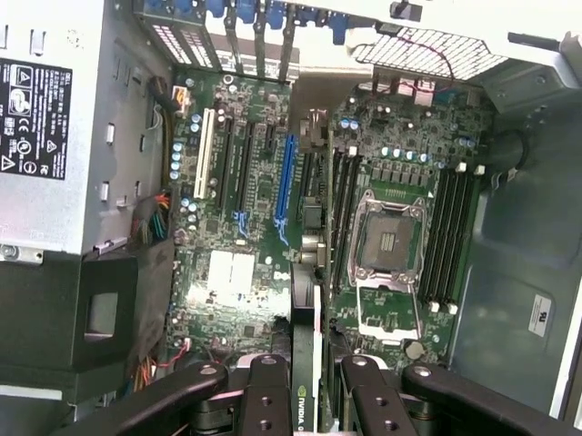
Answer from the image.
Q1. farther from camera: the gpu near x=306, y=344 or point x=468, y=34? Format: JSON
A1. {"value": "point x=468, y=34"}

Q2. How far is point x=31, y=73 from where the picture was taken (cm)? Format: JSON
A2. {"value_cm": 20.3}

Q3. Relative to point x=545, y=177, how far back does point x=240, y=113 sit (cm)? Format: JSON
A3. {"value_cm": 6.5}

